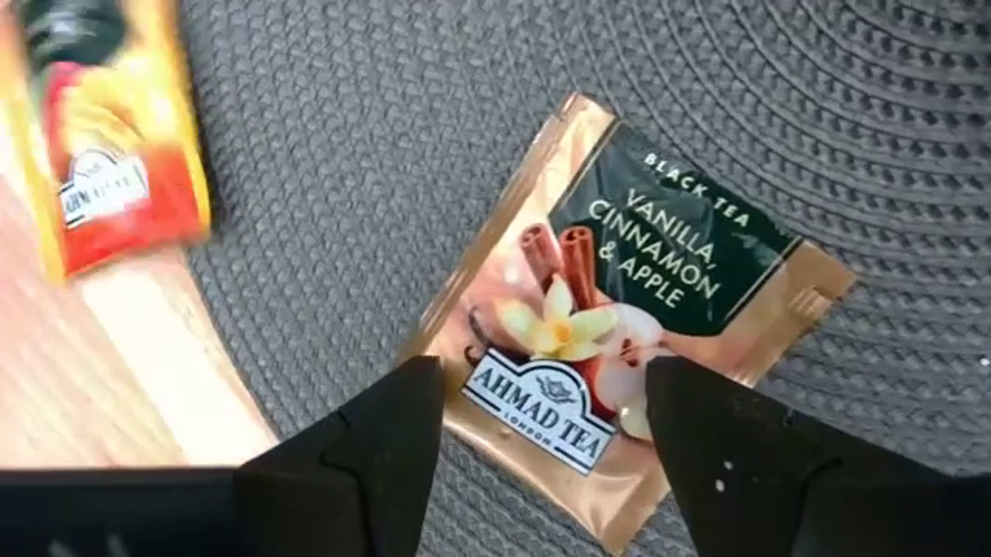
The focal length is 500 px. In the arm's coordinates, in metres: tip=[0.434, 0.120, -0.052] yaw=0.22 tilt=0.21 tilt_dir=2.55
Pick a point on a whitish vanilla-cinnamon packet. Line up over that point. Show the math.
Whitish vanilla-cinnamon packet: pixel (627, 269)
Spot straight below the gripper: (546, 366)
Offset right in the picture ~ 0.016 m
Offset up in the picture ~ 0.021 m
Picture right, in the arm's axes = (cos(yaw), sin(yaw)) = (cos(0.22), sin(0.22)) = (0.976, 0.218)
Picture up, in the arm's axes = (-sin(yaw), cos(yaw)) = (-0.218, 0.976)
Move = offset right * picture right + offset up * picture up = 0.016 * (0.976, 0.218) + 0.021 * (-0.218, 0.976) = (0.011, 0.024) m
New position = tip + move = (0.434, 0.120) + (0.011, 0.024) = (0.445, 0.144) m
Distance to move = sqrt(0.011**2 + 0.024**2) = 0.026 m
Lined up to begin with (within 0.02 m)? 0.026 >= 0.02, so no
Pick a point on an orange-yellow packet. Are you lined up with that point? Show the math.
Orange-yellow packet: pixel (98, 121)
Spot straight below the gripper: (546, 366)
Offset right in the picture ~ -0.119 m
Offset up in the picture ~ 0.054 m
Picture right, in the arm's axes = (cos(yaw), sin(yaw)) = (cos(0.22), sin(0.22)) = (0.976, 0.218)
Picture up, in the arm's axes = (-sin(yaw), cos(yaw)) = (-0.218, 0.976)
Move = offset right * picture right + offset up * picture up = -0.119 * (0.976, 0.218) + 0.054 * (-0.218, 0.976) = (-0.128, 0.027) m
New position = tip + move = (0.434, 0.120) + (-0.128, 0.027) = (0.306, 0.147) m
Distance to move = sqrt((-0.128)**2 + 0.027**2) = 0.131 m
Lined up (within 0.02 m)? 0.131 >= 0.02, so no
